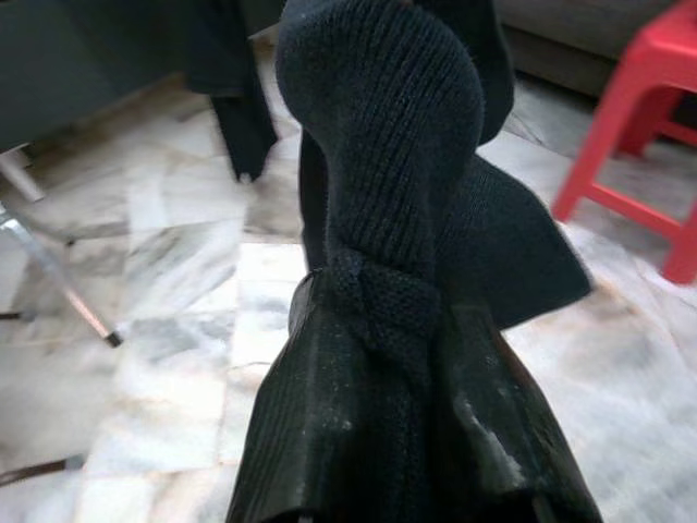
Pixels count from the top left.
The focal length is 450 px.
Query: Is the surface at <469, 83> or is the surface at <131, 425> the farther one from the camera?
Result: Looks like the surface at <131, 425>.
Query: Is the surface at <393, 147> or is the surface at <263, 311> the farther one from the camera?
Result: Looks like the surface at <263, 311>.
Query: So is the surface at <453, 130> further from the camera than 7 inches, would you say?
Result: nope
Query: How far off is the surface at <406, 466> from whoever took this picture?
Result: The camera is 2.4 inches from the surface at <406, 466>.
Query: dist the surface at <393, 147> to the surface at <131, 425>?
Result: It's about 40.5 inches.
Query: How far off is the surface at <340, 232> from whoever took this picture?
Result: 2.8 inches, roughly.
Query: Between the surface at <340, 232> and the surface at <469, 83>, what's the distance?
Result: My estimate is 1.3 inches.
